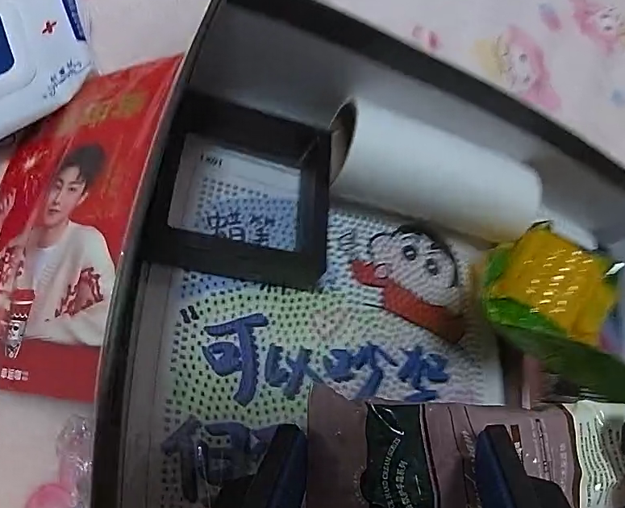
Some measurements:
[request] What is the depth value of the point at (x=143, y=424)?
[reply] 15.6cm
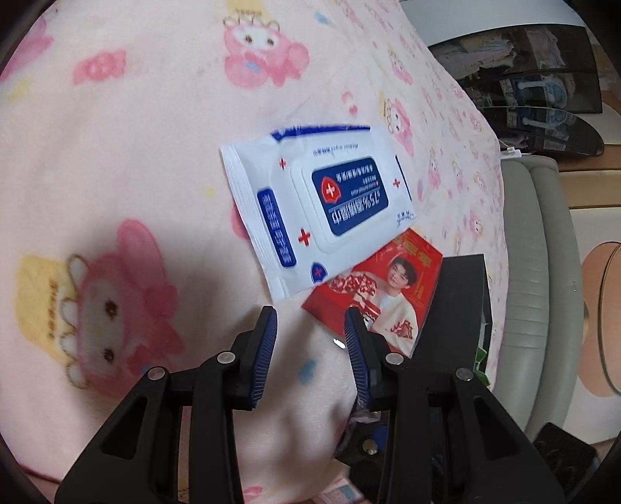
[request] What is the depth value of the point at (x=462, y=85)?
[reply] 116.8cm
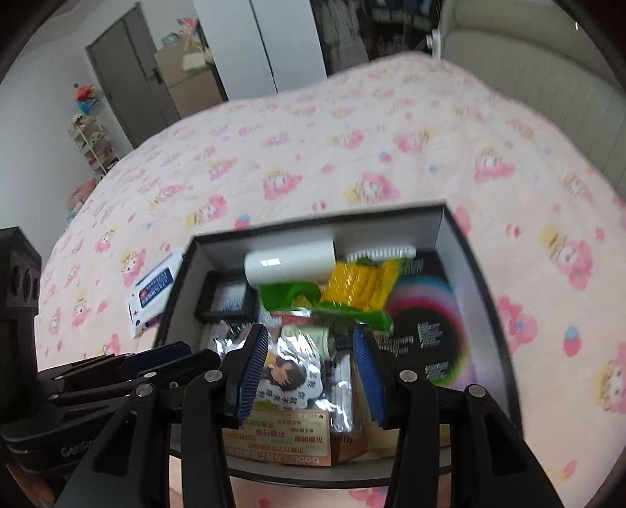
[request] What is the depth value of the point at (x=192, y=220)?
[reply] 43.2cm
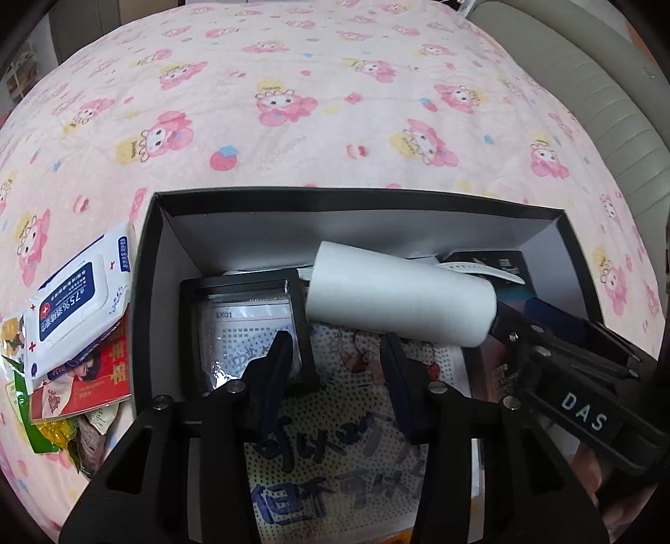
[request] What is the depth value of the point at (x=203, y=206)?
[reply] 10.2cm
